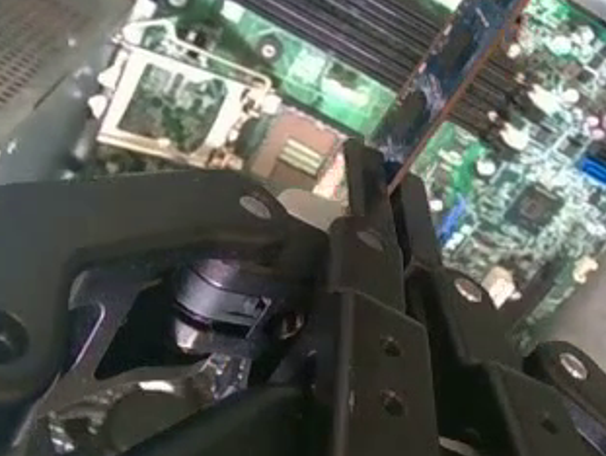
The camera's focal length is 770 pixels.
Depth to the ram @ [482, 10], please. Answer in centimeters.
14.3 cm
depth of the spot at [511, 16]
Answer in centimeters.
13.5 cm
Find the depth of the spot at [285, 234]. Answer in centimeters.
11.7 cm
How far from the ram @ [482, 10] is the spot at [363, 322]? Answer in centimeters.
7.6 cm
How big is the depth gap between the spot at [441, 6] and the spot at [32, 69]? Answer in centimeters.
6.7 cm
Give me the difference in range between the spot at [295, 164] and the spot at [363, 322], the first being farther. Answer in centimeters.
26.8 cm
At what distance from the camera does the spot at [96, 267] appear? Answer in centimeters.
8.8 cm
